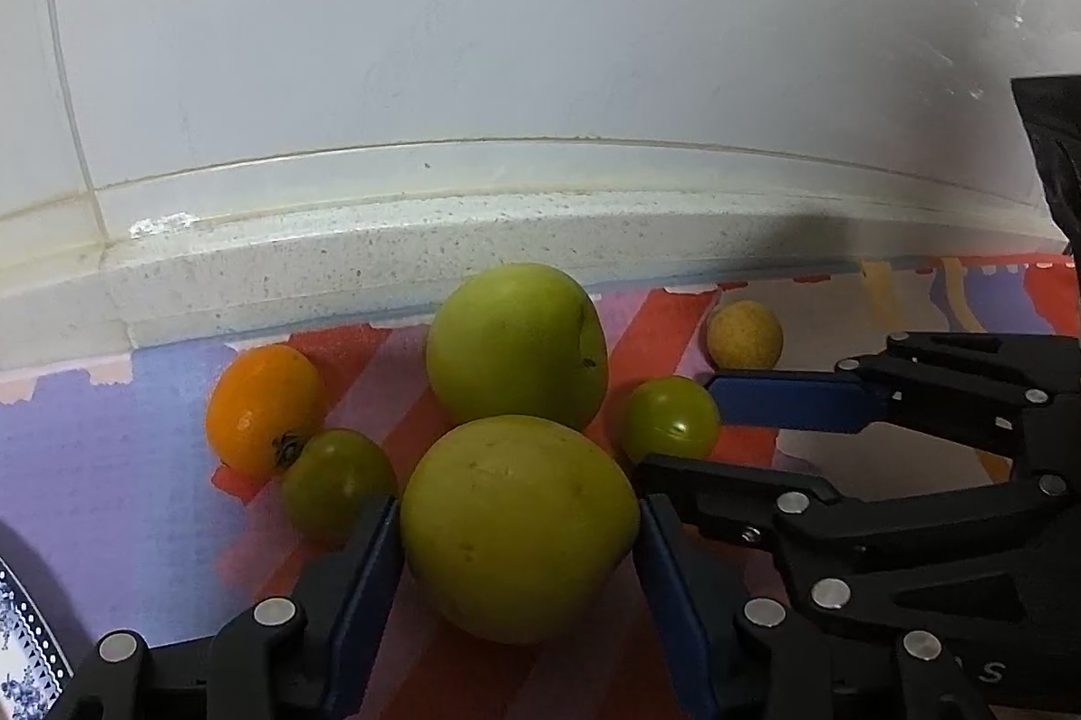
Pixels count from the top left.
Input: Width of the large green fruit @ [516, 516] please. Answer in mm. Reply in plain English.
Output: Just about 42 mm.
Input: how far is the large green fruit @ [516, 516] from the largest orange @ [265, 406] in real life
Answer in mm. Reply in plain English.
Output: 72 mm
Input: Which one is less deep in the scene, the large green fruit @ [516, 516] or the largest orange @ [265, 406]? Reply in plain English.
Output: The large green fruit.
